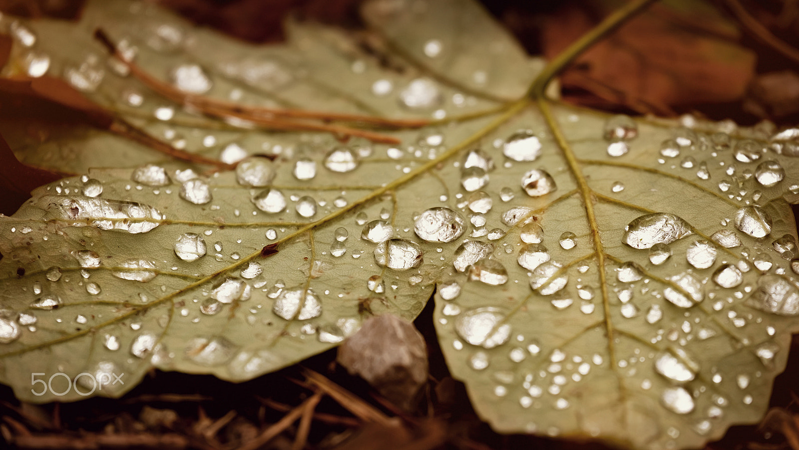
Prompt: What width must the gripper clear to close on the brown leaf fragment at <388, 358>?
Response: 0.4 inches

